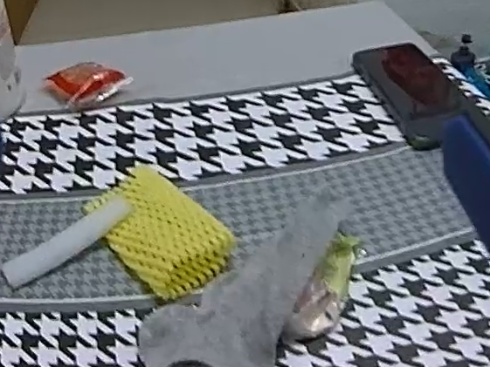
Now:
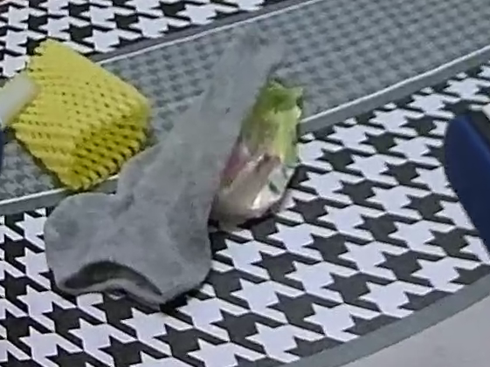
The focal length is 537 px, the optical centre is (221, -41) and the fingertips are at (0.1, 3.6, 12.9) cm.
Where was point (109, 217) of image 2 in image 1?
[196, 326]
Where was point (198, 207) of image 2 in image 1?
[272, 328]
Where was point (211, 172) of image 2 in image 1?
[286, 302]
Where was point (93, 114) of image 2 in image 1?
[188, 242]
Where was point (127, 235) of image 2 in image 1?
[210, 341]
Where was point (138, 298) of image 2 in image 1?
out of view
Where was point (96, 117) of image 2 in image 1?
[191, 245]
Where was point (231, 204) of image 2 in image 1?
[295, 326]
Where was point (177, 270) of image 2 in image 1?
out of view
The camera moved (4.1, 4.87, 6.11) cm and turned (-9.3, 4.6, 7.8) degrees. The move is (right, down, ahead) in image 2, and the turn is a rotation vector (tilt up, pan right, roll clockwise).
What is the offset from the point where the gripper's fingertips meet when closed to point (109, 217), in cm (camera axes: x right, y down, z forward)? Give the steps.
Same point in image 1: (196, 326)
Lens distortion: too large to triangulate
Depth ≈ 22.0 cm
Right of the camera ≈ -5.1 cm
Down from the camera ≈ 11.8 cm
Offset = (right, down, depth) - fingertips = (-5.1, 11.8, 22.0) - (0.1, 3.6, 12.9) = (-5.2, 8.2, 9.1) cm
Between the fingers? no
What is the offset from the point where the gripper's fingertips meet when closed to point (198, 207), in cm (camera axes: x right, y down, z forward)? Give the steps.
Same point in image 1: (272, 328)
Lens distortion: too large to triangulate
Depth ≈ 21.0 cm
Right of the camera ≈ -1.0 cm
Down from the camera ≈ 10.6 cm
Offset = (right, down, depth) - fingertips = (-1.0, 10.6, 21.0) - (0.1, 3.6, 12.9) = (-1.1, 7.0, 8.1) cm
Between the fingers? no
